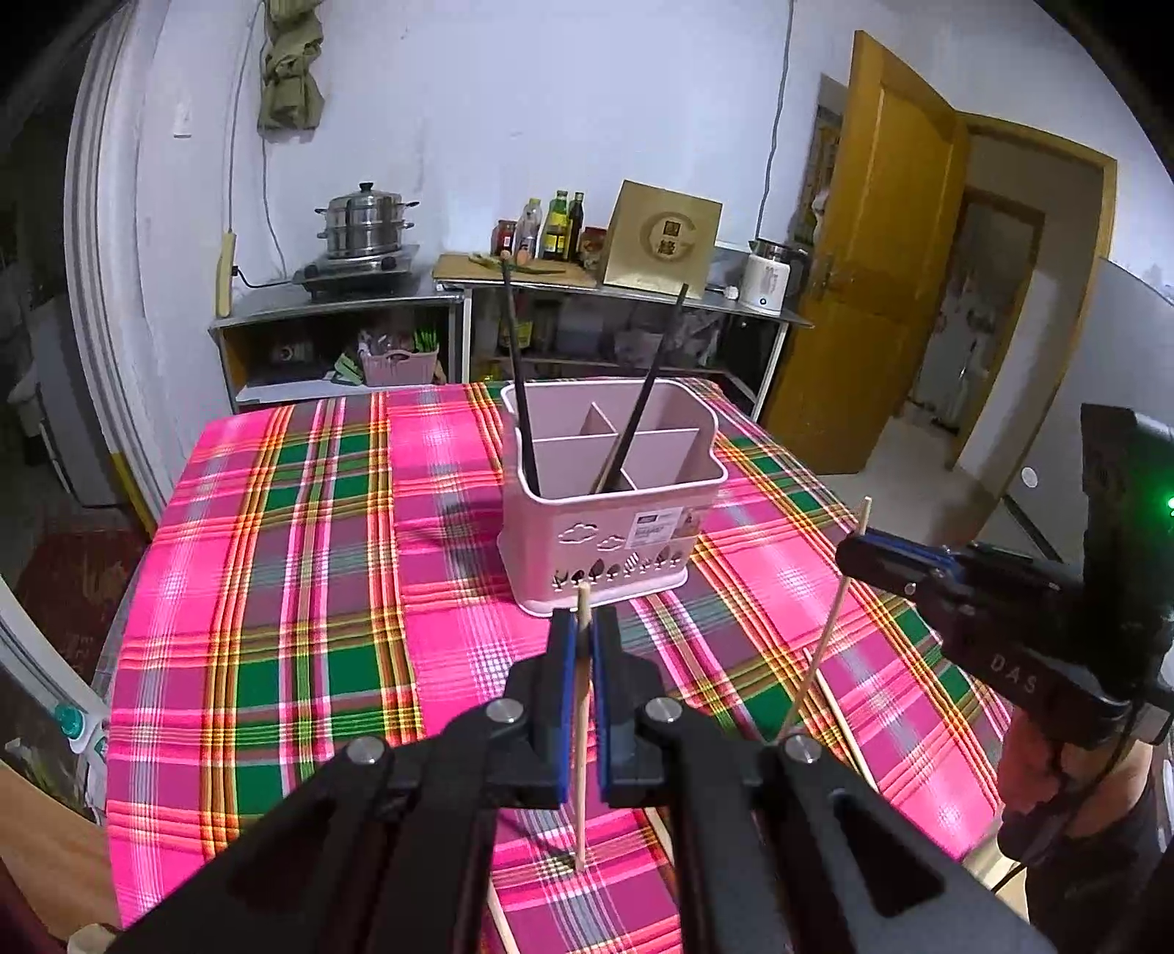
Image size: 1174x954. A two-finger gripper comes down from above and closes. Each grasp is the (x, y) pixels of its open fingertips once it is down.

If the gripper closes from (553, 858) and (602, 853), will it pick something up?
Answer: Yes

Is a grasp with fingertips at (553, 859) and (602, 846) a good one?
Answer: Yes

